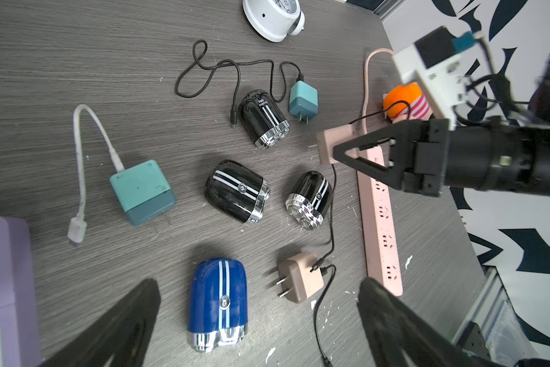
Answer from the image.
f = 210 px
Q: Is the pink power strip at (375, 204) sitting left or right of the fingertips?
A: That's right.
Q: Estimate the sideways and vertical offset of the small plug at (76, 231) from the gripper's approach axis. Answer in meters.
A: You'd move 0.140 meters to the left and 0.026 meters down.
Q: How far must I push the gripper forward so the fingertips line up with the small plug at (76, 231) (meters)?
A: The small plug at (76, 231): 0.065 meters.
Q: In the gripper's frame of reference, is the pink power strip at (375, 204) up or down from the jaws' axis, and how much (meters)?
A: It's 0.108 meters down.
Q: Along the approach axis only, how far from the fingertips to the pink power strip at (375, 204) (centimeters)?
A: Around 21.7 centimeters to go.
